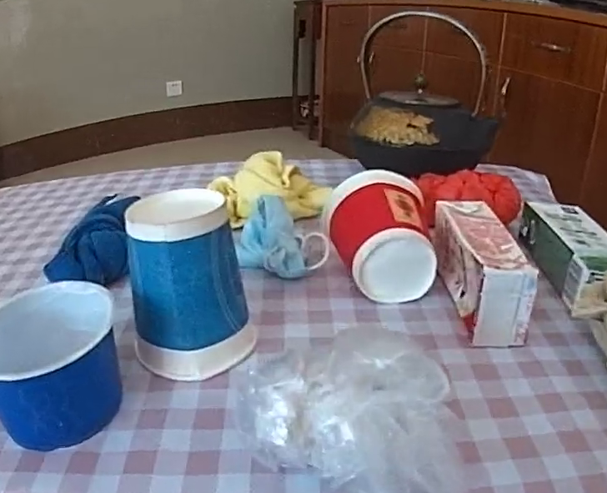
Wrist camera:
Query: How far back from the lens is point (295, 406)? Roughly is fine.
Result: That's 182 millimetres.
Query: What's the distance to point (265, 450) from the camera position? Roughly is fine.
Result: Approximately 184 millimetres.
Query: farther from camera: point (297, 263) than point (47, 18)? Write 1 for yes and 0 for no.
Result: 0
